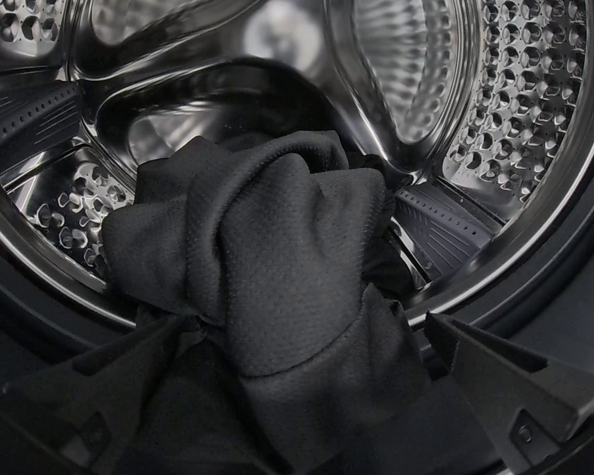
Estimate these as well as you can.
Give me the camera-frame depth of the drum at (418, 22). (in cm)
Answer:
20.4
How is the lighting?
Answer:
Dim, with bright reflections on the metal.
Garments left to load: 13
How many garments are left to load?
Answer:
There are 13 garments left to load.
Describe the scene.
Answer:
A bunched-up dark cloth sits at the opening of a shiny metal washer or dryer drum, with part of it hanging toward the camera. The drum has dimpled, perforated walls and dark ribbed paddles. Two dark gripper fingers reach in from the lower left and right.
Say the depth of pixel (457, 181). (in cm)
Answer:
26.0
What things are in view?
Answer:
A dark piece of fabric, a shiny perforated metal drum with dark paddles, and two dark gripper fingers are in view.
